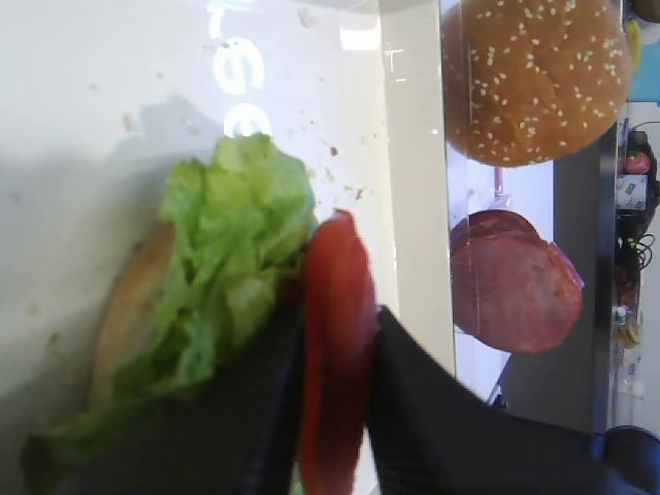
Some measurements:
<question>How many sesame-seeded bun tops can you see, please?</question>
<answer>There is one sesame-seeded bun top.</answer>
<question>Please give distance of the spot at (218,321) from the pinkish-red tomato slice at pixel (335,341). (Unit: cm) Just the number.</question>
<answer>2.3</answer>
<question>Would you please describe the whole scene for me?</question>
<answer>A dark gripper is holding a red item close to some green lettuce, which sits on a bun piece over a white surface. Off to one side are a sesame-seeded bun top and a round, pinkish-red slice. Further away, past a dark edge, there is a cluttered background.</answer>
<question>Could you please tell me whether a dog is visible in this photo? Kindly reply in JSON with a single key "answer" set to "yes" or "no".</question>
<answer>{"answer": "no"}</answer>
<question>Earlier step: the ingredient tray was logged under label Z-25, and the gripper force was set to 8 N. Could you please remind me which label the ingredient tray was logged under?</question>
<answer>The ingredient tray was logged under label Z-25.</answer>
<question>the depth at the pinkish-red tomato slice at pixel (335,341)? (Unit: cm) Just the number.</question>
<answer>9.8</answer>
